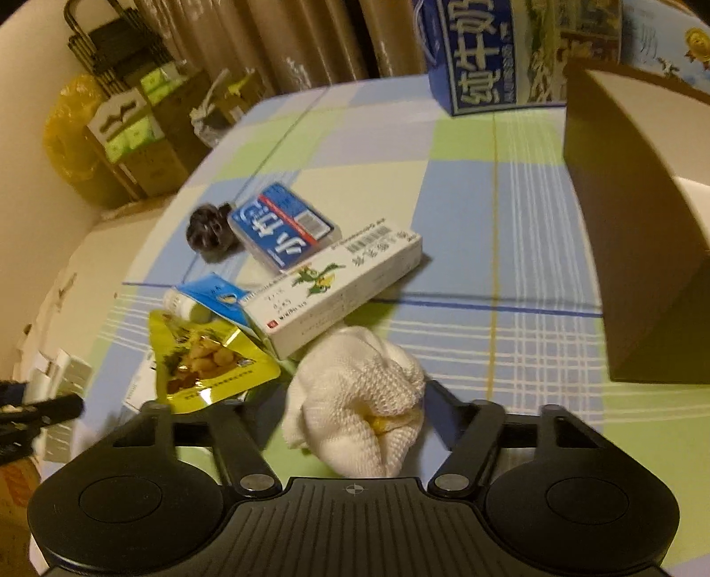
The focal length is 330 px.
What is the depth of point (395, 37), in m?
1.002
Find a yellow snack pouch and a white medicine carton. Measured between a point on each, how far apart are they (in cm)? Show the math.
Yellow snack pouch: pixel (208, 363), depth ≈ 19.2 cm
White medicine carton: pixel (304, 301), depth ≈ 19.0 cm
Gap in the image plane ≈ 7.3 cm
Depth gap = 19.2 − 19.0 = 0.2 cm
Straight-line distance = √(gap in the image plane² + depth gap²) = √(7.3² + 0.2²) = 7.3 cm
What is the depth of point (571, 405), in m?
0.160
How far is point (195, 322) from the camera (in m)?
0.250
